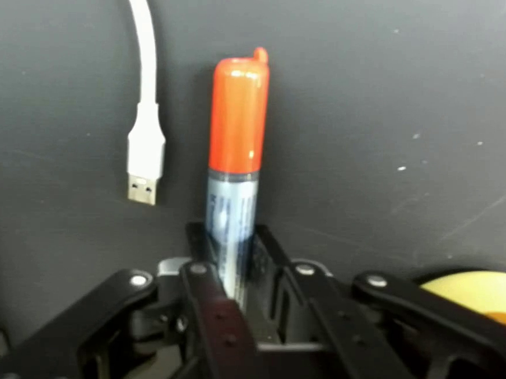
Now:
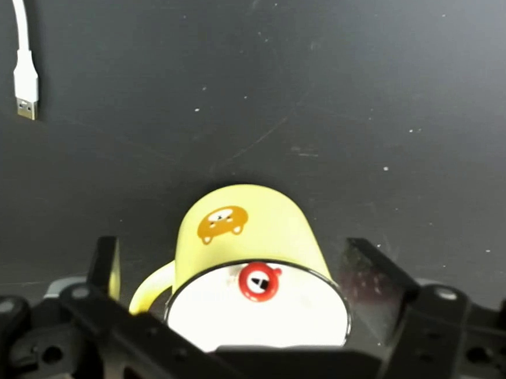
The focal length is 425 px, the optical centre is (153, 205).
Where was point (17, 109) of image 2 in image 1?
[128, 192]
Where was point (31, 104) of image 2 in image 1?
[151, 182]
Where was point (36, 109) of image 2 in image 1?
[158, 190]
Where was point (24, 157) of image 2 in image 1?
[131, 259]
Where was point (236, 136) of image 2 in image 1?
[459, 202]
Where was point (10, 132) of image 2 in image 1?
[112, 225]
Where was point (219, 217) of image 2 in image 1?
hidden
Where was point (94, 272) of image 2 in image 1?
on the gripper
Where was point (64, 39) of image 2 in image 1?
[204, 83]
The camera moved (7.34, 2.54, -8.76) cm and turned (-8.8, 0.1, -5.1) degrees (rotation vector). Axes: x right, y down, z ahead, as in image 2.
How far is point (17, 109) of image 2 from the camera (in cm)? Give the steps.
Match in image 1: (128, 192)
Lens distortion: small
With the camera's turn undone = (128, 192) rotated by (8.8, -0.1, 5.1) degrees = (131, 124)
Shift in x = 131 - 17 = 114 px
Pixels from centre = 131 - 153 = -22 px
Depth = (focal length × move right - pixels from centre × move ahead) / shift = (425 × 7.34 - (-22) × (-8.76)) / 114 = (3119.5 - 192.72) / 114 = 2926.78 / 114 = 25.7 cm
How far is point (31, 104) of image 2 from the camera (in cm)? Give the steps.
Match in image 1: (151, 182)
Lens distortion: small
With the camera's turn undone = (151, 182) rotated by (8.8, -0.1, 5.1) degrees = (155, 115)
Shift in x = 155 - 31 = 124 px
Pixels from centre = 155 - 153 = 2 px
Depth = (focal length × move right - pixels from centre × move ahead) / shift = (425 × 7.34 - 2 × (-8.76)) / 124 = (3119.5 - (-17.52)) / 124 = 3137.02 / 124 = 25.3 cm
